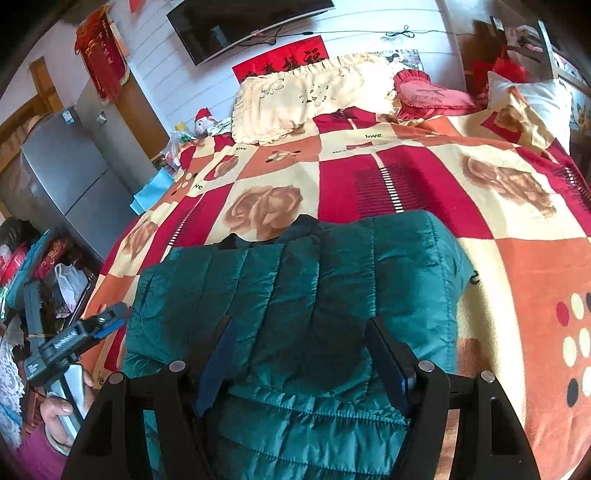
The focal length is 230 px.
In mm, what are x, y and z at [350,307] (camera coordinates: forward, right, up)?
(165, 40, -34)

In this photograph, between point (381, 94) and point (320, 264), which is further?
point (381, 94)

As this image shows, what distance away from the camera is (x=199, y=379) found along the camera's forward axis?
0.220 feet

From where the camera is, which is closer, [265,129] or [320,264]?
[320,264]

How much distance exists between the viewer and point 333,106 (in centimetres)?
76.6

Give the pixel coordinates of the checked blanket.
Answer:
(517, 258)

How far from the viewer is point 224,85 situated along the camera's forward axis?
92.8 cm

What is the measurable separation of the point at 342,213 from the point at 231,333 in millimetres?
308

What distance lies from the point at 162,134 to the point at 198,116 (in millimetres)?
397

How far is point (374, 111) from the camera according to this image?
2.348 ft

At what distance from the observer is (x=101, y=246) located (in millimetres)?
1194

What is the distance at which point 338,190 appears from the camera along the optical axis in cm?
41.7

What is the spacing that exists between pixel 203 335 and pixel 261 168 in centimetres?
55.9

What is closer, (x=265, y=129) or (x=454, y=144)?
(x=454, y=144)

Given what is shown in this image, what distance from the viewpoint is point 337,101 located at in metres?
0.757

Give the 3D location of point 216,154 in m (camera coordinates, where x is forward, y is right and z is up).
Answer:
(0.894, -0.365, 0.482)

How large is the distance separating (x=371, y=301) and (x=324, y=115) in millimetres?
880

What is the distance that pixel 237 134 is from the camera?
873mm
